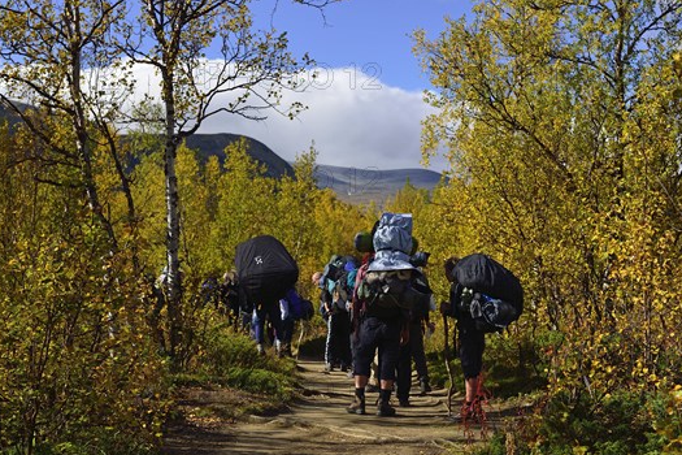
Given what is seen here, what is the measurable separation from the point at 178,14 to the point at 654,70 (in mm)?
7424

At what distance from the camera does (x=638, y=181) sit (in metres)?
8.15

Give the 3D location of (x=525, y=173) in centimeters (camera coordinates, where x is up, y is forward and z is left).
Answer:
(92, 1262, -314)

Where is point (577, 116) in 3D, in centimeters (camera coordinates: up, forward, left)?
(190, 1271, -405)

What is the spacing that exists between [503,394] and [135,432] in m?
6.58

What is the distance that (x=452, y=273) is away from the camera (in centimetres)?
924

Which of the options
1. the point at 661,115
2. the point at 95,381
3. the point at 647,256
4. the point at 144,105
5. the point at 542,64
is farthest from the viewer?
the point at 542,64

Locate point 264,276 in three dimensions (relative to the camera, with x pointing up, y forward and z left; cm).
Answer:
(-88, 1333, 138)

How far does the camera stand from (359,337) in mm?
9770

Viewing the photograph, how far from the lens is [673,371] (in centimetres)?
751

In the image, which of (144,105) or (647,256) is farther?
(144,105)

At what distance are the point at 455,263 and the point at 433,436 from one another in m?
3.06

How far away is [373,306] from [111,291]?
4.20 m

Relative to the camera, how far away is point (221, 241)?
30559 mm

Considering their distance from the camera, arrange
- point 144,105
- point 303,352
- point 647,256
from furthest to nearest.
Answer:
point 303,352 → point 144,105 → point 647,256

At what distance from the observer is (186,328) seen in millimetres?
10535

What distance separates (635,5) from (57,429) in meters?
11.9

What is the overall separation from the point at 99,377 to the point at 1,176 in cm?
937

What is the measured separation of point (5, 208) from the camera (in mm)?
13983

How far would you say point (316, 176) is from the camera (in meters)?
37.1

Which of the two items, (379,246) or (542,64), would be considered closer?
(379,246)

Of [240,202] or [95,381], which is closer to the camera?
[95,381]

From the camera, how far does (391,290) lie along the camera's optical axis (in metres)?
9.16
